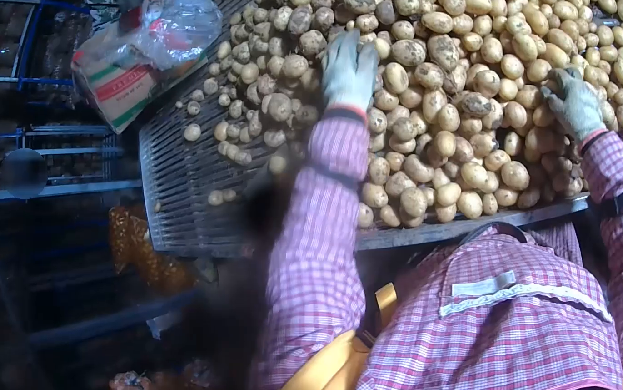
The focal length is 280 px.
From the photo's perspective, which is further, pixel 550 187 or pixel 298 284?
pixel 550 187

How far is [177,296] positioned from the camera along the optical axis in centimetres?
202.3

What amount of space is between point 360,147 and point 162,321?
2334mm

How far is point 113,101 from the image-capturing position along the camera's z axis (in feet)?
2.045

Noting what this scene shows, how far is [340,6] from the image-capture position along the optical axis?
0.463 meters

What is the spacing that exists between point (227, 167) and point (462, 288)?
768mm

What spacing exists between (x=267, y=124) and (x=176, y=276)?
1726 mm

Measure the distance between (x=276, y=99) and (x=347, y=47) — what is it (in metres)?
0.258

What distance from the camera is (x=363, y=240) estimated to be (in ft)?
1.955

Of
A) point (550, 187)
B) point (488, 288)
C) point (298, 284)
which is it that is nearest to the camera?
point (488, 288)

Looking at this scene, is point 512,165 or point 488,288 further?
point 512,165

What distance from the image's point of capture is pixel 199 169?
3.102 ft

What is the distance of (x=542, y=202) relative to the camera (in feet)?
1.295

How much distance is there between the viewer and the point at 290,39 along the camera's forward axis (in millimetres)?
580

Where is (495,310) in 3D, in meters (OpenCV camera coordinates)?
(0.161, 0.108, 0.194)

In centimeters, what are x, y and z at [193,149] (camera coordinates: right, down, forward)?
(-44.1, -16.2, 96.4)

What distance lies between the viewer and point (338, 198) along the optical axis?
1.216 feet

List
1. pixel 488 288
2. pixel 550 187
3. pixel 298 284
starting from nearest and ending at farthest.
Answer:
pixel 488 288 < pixel 298 284 < pixel 550 187

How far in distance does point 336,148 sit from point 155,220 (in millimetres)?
1102

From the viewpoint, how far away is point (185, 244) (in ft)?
3.469

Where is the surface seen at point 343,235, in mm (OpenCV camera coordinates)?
(43, 54, 370)

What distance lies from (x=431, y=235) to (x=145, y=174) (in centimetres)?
119.5
